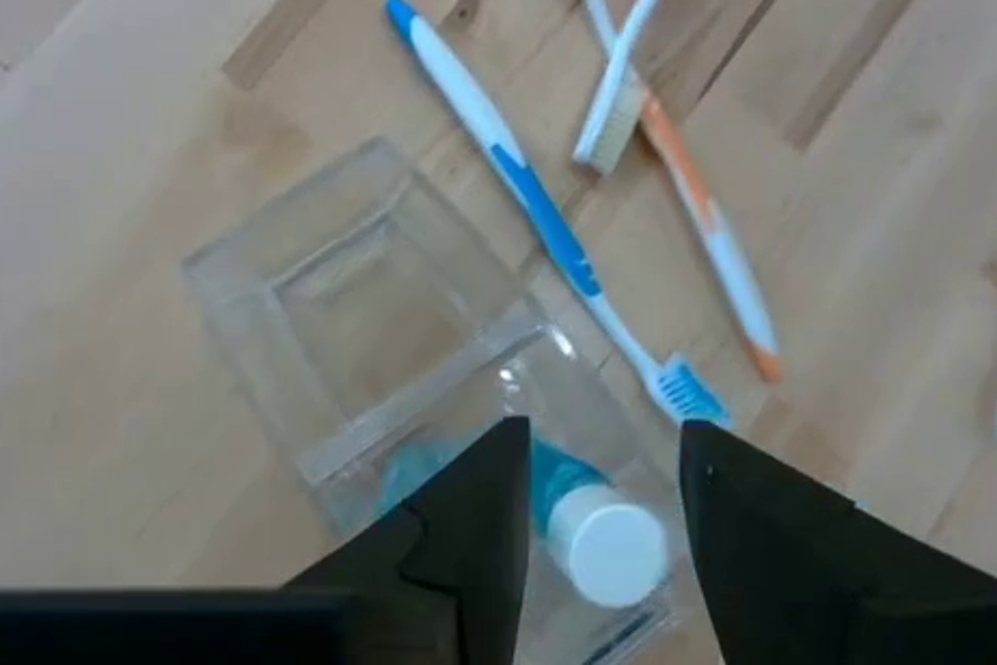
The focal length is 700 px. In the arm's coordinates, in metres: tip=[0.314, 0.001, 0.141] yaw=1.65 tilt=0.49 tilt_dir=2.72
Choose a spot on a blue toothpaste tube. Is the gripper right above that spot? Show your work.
Blue toothpaste tube: at (607, 540)
Where the gripper would land: (479, 408)
Offset right in the picture ≈ 0.013 m
Offset up in the picture ≈ -0.024 m
Picture right, in the arm's axes = (cos(yaw), sin(yaw)) = (cos(1.65), sin(1.65)) = (-0.079, 0.997)
Picture up, in the arm's axes = (-sin(yaw), cos(yaw)) = (-0.997, -0.079)
Move = offset right · picture right + offset up · picture up = 0.013 · (-0.079, 0.997) + (-0.024) · (-0.997, -0.079) = (0.023, 0.015) m
Goal = tip + move = (0.314, 0.001) + (0.023, 0.015) = (0.337, 0.016) m
Distance to move = √(0.023² + 0.015²) = 0.027 m
Lined up (within 0.02 m)? 0.027 ≥ 0.02, so no
